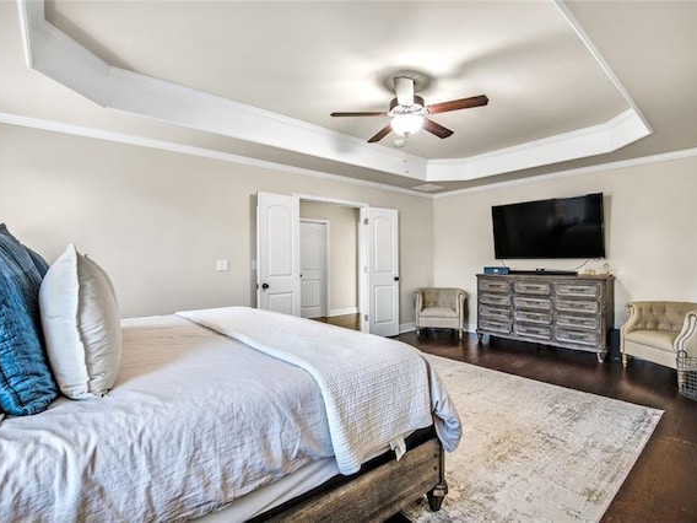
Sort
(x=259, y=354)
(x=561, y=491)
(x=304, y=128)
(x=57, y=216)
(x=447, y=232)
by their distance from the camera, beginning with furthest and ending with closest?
(x=447, y=232) → (x=304, y=128) → (x=57, y=216) → (x=561, y=491) → (x=259, y=354)

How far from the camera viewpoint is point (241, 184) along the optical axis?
415 cm

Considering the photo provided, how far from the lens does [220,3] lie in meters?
2.06

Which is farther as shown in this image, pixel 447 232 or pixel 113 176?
pixel 447 232

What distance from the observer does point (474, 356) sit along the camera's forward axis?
4564 mm

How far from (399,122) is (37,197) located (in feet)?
10.1

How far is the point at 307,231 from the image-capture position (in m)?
7.47

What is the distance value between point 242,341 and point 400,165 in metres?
3.77

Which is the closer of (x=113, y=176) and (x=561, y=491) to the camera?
(x=561, y=491)

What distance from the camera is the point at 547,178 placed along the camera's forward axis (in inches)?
204

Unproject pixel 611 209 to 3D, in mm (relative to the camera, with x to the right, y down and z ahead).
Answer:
(3340, -663, 4698)

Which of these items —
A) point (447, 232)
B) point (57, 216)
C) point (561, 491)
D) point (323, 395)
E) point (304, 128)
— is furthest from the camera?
point (447, 232)

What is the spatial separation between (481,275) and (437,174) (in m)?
1.61

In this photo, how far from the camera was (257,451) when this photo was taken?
1143mm

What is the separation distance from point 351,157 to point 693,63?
9.63 ft

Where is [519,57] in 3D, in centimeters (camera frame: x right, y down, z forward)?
(121, -145, 261)

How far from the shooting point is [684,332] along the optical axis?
136 inches

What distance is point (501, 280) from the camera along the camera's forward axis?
5.17 m

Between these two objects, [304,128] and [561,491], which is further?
[304,128]

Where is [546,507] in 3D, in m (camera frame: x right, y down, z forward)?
(0.99, 1.23, 1.84)

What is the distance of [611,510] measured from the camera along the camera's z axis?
1.84 metres

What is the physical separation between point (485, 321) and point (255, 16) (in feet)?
15.4

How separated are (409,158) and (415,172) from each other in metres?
0.23
